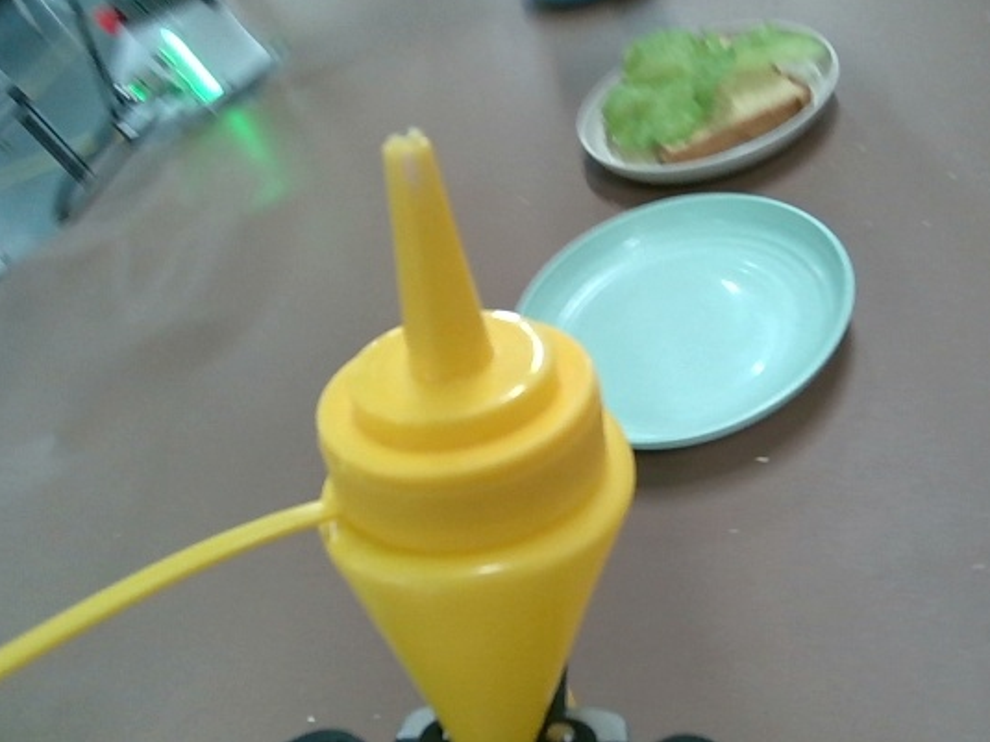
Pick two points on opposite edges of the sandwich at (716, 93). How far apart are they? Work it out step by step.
Real size ≈ 15.6 cm
Endpoints: (606, 99), (809, 88)
Apparent size = √((809 − 606)² + (99 − 88)²) = 203 px
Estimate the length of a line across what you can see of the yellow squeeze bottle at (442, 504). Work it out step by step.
Real size ≈ 4.0 cm
Endpoints: (335, 563), (607, 416)
Apparent size = √((607 − 335)² + (563 − 416)²) = 309 px
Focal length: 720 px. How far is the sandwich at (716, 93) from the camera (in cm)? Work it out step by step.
Depth = focal length × real size ÷ apparent size = 720 × 15.6 ÷ 203 = 55.3 cm
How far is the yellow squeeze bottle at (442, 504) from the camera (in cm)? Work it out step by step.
Depth = focal length × real size ÷ apparent size = 720 × 4.0 ÷ 309 = 9.3 cm
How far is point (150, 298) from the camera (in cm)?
69.1
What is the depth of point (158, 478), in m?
0.512
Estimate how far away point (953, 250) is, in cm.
40.3
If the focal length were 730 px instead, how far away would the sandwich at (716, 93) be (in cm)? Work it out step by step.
Depth = focal length × real size ÷ apparent size = 730 × 15.6 ÷ 203 = 56.1 cm
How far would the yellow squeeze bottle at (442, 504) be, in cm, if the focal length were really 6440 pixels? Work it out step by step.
Depth = focal length × real size ÷ apparent size = 6440 × 4.0 ÷ 309 = 83.4 cm
